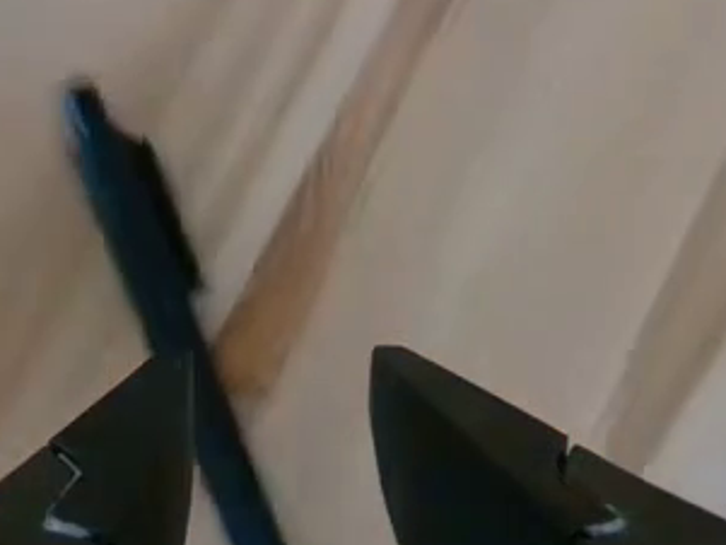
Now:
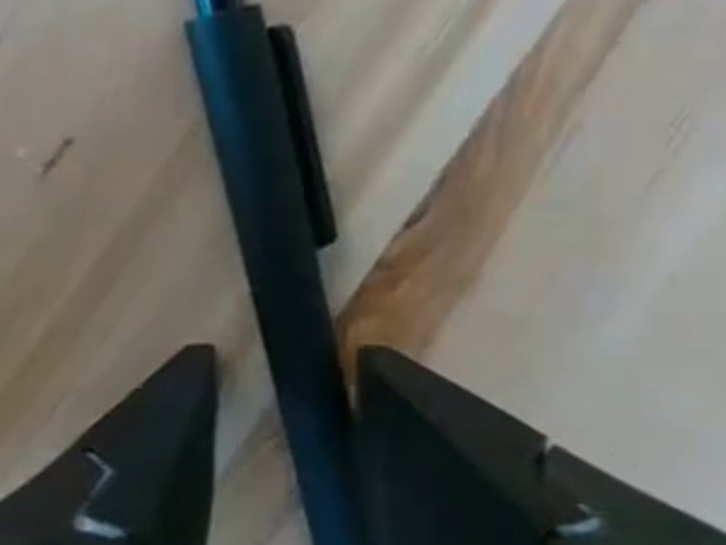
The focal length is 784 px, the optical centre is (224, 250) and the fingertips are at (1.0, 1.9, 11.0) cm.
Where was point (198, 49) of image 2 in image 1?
[79, 165]
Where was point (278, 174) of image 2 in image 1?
[146, 249]
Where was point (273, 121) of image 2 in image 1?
[146, 213]
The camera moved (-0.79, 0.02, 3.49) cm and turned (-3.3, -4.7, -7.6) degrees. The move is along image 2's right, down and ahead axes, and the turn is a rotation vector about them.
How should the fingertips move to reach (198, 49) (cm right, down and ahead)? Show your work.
Same point in image 1: (79, 165)
Lens distortion: small
With the camera's turn undone = (79, 165) rotated by (3.3, 4.7, 7.6) degrees = (159, 106)
Shift in y = 106 − 49 = 57 px
Pixels from centre = 106 − 250 = -144 px
Depth = (focal length × move down − pixels from centre × move ahead) / shift = (784 × 0.02 − (-144) × 3.49) / 57 = (15.68 − (-502.56)) / 57 = 518.24 / 57 = 9.1 cm
Right of the camera = (x − centre x) × depth / focal length = (198 − 224) × 9.1 / 784 = -0.3 cm
Down from the camera = (y − centre y) × depth / focal length = (49 − 250) × 9.1 / 784 = -2.3 cm
Offset = (right, down, depth) − fingertips = (-0.3, -2.3, 9.1) − (1.0, 1.9, 11.0) = (-1.3, -4.2, -1.9) cm
Between the fingers? no
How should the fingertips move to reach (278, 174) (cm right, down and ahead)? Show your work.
Same point in image 1: (146, 249)
Lens distortion: small
With the camera's turn undone = (146, 249) rotated by (3.3, 4.7, 7.6) degrees = (214, 198)
Shift in x = 214 − 278 = -64 px
Pixels from centre = 214 − 224 = -10 px
Depth = (focal length × move right − pixels from centre × move ahead) / shift = (784 × (-0.79) − (-10) × 3.49) / (-64) = (-619.36 − (-34.9)) / (-64) = -584.46 / (-64) = 9.1 cm
Right of the camera = (x − centre x) × depth / focal length = (278 − 224) × 9.1 / 784 = 0.6 cm
Down from the camera = (y − centre y) × depth / focal length = (174 − 250) × 9.1 / 784 = -0.9 cm
Offset = (right, down, depth) − fingertips = (0.6, -0.9, 9.1) − (1.0, 1.9, 11.0) = (-0.4, -2.8, -1.9) cm
Between the fingers? no
